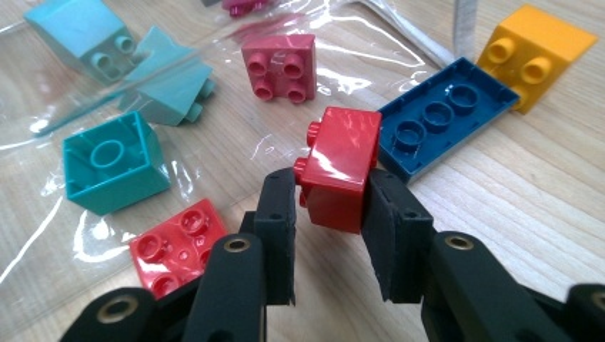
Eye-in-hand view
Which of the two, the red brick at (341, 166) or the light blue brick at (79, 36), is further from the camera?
light blue brick
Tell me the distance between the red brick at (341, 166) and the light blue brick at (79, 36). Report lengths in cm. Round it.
16
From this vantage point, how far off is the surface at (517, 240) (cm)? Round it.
12
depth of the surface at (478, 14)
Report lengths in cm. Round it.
18
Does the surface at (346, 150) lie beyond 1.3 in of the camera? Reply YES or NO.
YES.
